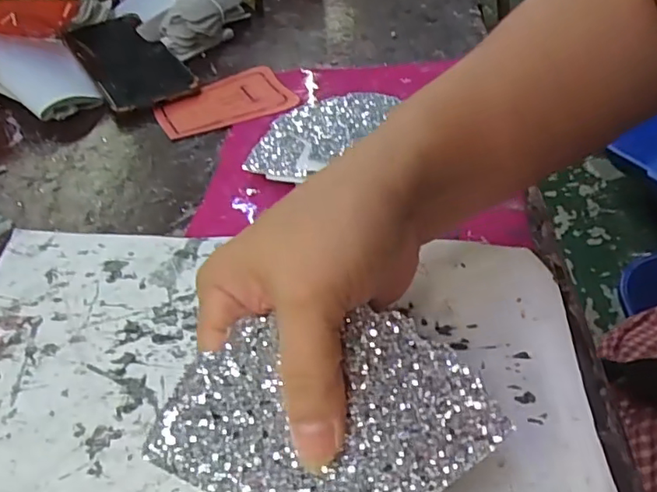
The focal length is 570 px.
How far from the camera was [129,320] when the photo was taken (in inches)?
11.09

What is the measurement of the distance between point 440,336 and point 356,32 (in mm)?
397

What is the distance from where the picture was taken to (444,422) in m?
0.210

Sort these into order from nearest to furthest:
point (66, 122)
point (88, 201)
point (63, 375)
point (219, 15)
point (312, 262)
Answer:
1. point (312, 262)
2. point (63, 375)
3. point (88, 201)
4. point (66, 122)
5. point (219, 15)

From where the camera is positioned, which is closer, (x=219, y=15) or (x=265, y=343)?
(x=265, y=343)

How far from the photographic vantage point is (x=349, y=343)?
220mm

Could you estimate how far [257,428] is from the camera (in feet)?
0.675

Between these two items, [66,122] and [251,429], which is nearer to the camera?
[251,429]

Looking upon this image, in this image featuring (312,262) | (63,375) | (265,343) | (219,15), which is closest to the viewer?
(312,262)

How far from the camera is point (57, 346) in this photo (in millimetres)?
272

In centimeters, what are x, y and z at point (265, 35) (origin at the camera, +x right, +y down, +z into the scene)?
(-6.5, -21.7, 59.0)

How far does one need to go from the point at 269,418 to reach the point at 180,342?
81mm

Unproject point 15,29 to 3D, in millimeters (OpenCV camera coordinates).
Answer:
(-294, -203, 537)

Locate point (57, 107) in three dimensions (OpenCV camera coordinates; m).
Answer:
(-0.224, -0.114, 0.473)

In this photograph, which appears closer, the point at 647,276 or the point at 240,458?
the point at 240,458

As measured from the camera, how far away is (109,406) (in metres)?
0.247

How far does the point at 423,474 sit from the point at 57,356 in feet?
0.576

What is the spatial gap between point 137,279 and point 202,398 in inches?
4.58

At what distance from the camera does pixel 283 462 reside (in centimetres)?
20.3

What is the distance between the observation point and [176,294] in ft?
0.959

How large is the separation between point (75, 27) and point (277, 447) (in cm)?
53.1

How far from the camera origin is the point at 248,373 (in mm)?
211

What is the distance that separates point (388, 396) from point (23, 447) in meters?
0.152
